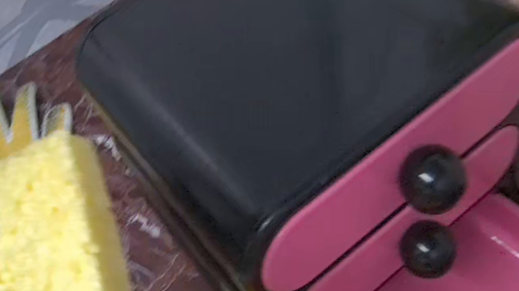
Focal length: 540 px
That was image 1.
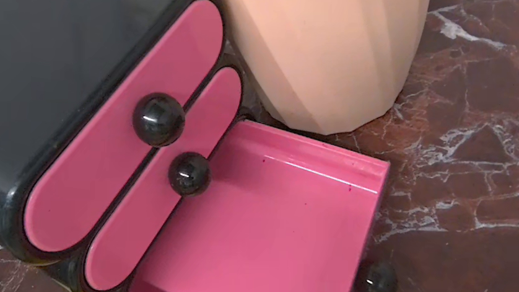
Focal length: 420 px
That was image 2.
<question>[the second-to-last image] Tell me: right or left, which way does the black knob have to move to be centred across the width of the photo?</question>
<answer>left</answer>
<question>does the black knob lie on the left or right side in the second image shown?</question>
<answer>left</answer>
